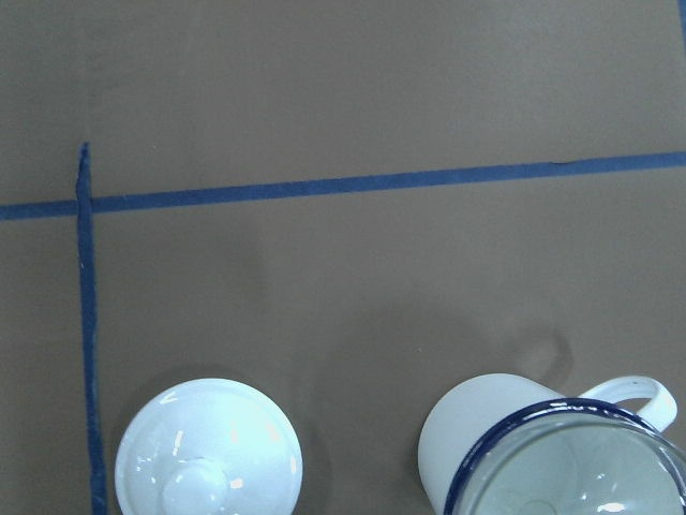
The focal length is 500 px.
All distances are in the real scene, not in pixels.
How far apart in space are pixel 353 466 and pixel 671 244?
249mm

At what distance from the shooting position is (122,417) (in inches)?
11.99

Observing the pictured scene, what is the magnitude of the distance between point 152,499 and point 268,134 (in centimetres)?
22.3

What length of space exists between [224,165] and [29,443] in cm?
20.7

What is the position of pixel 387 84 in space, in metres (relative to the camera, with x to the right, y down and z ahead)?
(0.028, -0.112, 0.318)

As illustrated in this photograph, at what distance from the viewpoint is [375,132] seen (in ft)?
1.038

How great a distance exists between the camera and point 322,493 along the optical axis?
1.009ft

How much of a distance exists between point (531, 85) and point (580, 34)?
4.8cm

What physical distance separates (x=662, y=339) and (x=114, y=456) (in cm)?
35.3

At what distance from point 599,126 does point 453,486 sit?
0.245 m

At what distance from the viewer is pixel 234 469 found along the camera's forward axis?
11.14 inches

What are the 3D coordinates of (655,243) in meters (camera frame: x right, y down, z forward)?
(0.202, -0.011, 0.321)

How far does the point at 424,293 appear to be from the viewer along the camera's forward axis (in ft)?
1.030

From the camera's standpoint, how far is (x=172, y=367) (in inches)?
12.08

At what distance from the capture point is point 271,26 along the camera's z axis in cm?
31.7

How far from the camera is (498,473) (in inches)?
8.11

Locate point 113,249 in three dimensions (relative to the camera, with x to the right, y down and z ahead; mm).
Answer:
(-142, -6, 307)

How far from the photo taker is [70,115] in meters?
0.309
